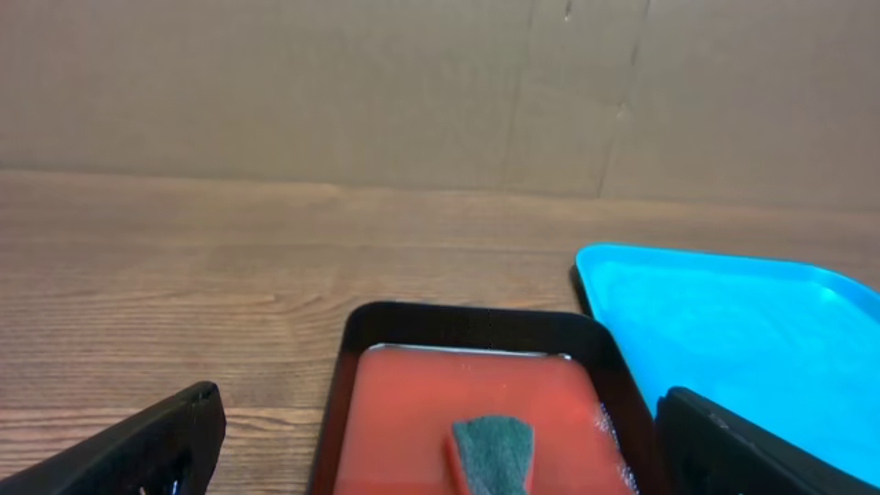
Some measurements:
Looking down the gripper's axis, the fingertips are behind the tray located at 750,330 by 25.3 cm.
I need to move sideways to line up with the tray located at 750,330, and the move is 27.6 cm to the right.
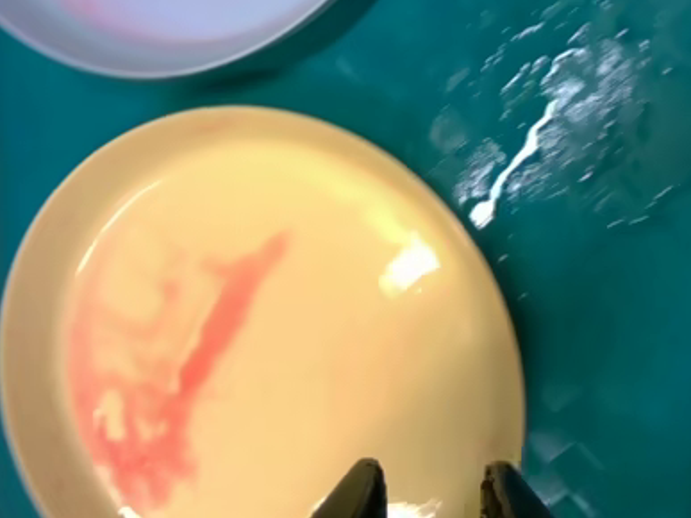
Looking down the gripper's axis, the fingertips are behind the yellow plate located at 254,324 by 11.0 cm.
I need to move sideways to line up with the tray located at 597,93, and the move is 5.1 cm to the right.
